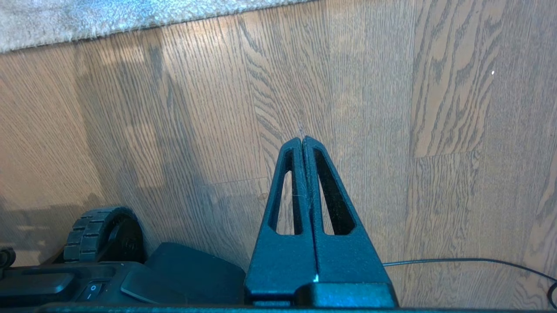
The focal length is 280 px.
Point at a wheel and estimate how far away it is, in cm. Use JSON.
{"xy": [107, 228], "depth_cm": 45.5}
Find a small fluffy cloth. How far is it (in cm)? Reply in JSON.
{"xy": [39, 22], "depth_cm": 38.6}
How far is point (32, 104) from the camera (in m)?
0.46
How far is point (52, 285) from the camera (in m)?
0.34
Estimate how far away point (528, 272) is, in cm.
59.6
